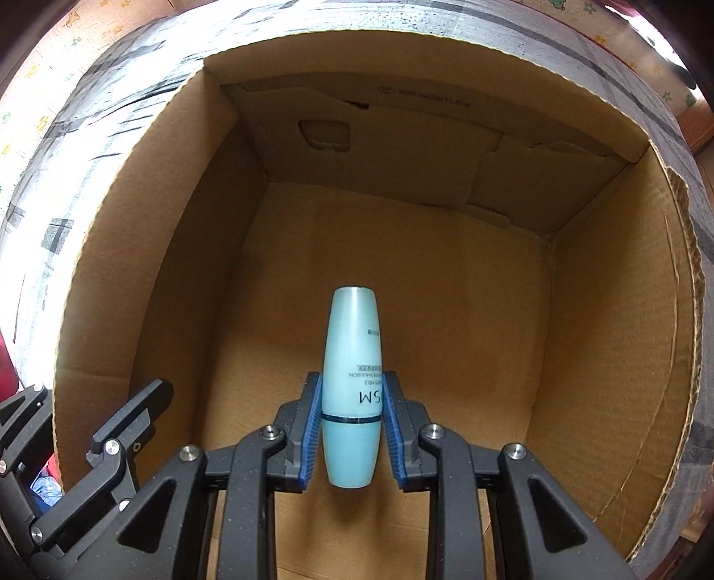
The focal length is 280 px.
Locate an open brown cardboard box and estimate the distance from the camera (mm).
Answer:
(147, 286), 95 mm

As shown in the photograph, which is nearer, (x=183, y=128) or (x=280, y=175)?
(x=183, y=128)

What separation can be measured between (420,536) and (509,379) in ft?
0.374

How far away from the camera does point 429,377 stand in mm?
145

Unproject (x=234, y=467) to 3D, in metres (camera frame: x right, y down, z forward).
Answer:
(-0.033, 0.044, 0.062)

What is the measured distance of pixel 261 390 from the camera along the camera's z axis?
154mm

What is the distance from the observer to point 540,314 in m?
0.142

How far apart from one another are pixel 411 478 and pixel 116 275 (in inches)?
5.01

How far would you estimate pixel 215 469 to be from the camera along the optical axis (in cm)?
6.6

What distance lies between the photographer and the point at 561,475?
83 mm

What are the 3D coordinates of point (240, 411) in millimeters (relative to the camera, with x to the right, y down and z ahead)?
(-69, 63, 153)

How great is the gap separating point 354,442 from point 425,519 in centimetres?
9.2

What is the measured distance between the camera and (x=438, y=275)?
15.5 centimetres

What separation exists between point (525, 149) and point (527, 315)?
3.81 inches

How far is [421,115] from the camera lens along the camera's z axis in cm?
9.8

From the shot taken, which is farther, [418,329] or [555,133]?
[418,329]

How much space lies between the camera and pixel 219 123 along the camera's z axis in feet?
0.342

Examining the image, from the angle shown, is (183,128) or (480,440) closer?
(183,128)
